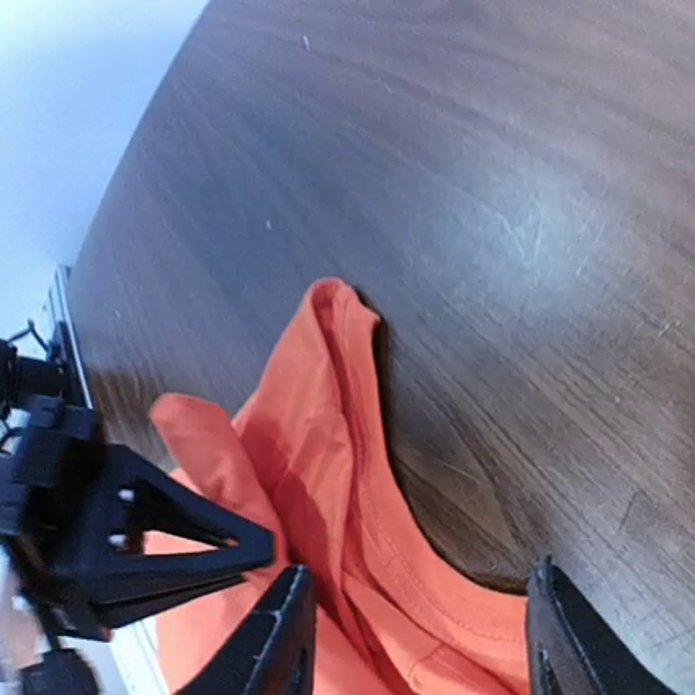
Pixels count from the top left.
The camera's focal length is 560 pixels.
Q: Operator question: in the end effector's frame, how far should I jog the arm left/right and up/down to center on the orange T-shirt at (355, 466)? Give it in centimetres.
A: 2.9 left, then 8.7 down
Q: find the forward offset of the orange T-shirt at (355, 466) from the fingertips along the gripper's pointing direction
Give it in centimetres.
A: 13.8
